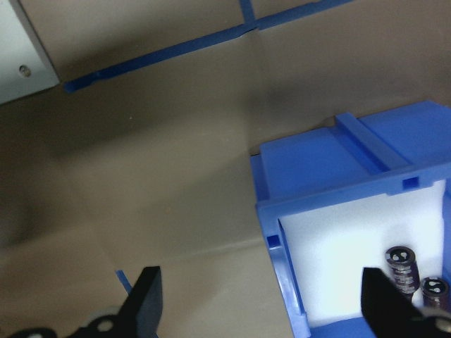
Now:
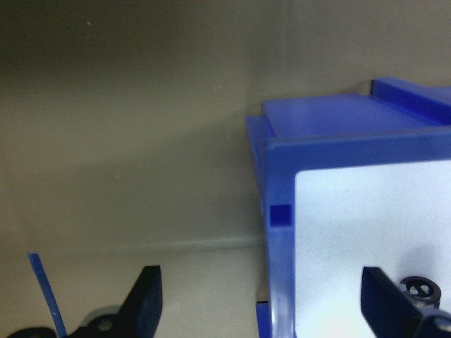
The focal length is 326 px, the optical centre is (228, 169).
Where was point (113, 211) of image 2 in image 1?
[169, 234]
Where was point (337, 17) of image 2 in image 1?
[300, 79]
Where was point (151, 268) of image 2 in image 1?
on the gripper
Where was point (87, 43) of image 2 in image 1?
[132, 130]
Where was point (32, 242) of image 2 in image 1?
[117, 263]
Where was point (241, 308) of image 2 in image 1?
[273, 286]
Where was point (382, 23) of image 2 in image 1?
[334, 76]
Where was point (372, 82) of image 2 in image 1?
[334, 117]
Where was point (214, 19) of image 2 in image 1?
[214, 98]
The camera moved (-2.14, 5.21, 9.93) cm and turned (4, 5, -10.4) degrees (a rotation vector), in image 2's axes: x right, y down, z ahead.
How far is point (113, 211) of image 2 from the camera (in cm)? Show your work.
Same point in image 1: (169, 234)
Lens distortion: small
With the camera's turn undone = (169, 234) rotated by (-4, -5, 10.4) degrees = (125, 245)
Disparity in y = 245 - 211 = 34 px
Pixels from centre = 245 - 169 = 76 px
Depth = (focal length * move down - pixels from centre * move ahead) / disparity = (326 * 5.21 - 76 * 9.93) / 34 = (1698.46 - 754.68) / 34 = 943.78 / 34 = 27.8 cm
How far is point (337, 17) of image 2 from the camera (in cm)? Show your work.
Same point in image 1: (300, 79)
Lens distortion: small
With the camera's turn undone = (300, 79) rotated by (-4, -5, 10.4) degrees = (282, 116)
Disparity in y = 116 - 17 = 99 px
Pixels from centre = 116 - 169 = -53 px
Depth = (focal length * move down - pixels from centre * move ahead) / disparity = (326 * 5.21 - (-53) * 9.93) / 99 = (1698.46 - (-526.29)) / 99 = 2224.75 / 99 = 22.5 cm
